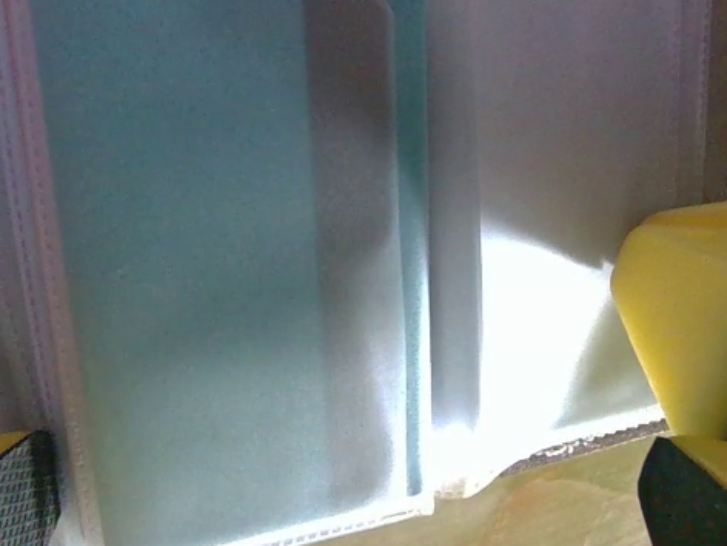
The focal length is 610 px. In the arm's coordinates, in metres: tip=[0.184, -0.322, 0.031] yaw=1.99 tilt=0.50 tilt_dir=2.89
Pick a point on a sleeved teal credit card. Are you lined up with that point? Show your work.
Sleeved teal credit card: pixel (207, 255)
Spot straight below the gripper: (340, 413)
Error right in the image ≈ -0.021 m
Error up in the image ≈ 0.028 m
Image right, in the arm's axes = (cos(yaw), sin(yaw)) = (cos(1.99), sin(1.99)) = (-0.407, 0.913)
Image up, in the arm's axes = (-sin(yaw), cos(yaw)) = (-0.913, -0.407)
Move = error right · image right + error up · image up = -0.021 · (-0.407, 0.913) + 0.028 · (-0.913, -0.407) = (-0.017, -0.031) m
New position = tip + move = (0.184, -0.322) + (-0.017, -0.031) = (0.167, -0.353) m
Distance to move = √((-0.017)² + (-0.031)²) = 0.035 m
Lined up (within 0.02 m)? 0.035 ≥ 0.02, so no
